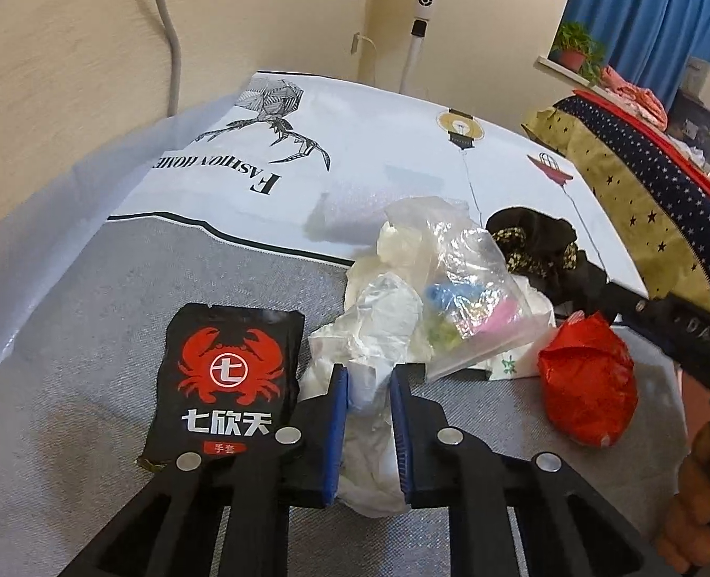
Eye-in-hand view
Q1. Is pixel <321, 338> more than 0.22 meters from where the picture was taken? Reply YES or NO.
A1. NO

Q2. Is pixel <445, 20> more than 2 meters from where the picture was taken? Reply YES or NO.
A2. NO

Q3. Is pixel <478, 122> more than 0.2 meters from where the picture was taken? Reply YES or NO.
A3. YES

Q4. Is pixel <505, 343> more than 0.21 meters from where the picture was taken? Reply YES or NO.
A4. NO

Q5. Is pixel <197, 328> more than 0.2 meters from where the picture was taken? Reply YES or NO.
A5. NO

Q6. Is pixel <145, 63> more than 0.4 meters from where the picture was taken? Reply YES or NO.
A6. NO

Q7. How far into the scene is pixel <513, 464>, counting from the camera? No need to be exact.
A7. Roughly 0.07 meters from the viewpoint.

